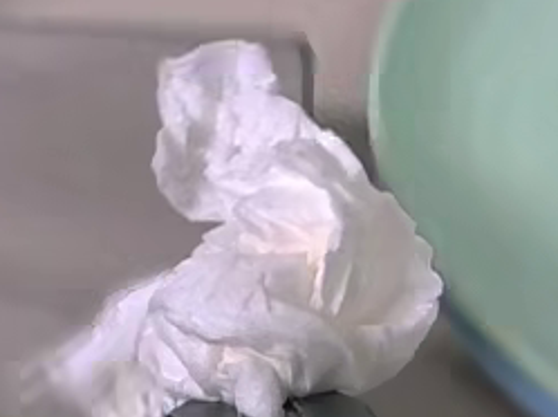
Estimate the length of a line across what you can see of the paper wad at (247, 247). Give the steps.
Real span ≈ 5.1 cm
Opposite edges: (68, 407), (351, 155)
Apparent span = √((351 - 68)² + (407 - 155)²) = 379 px
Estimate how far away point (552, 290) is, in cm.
14.7
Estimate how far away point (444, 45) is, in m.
0.17
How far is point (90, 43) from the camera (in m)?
0.19
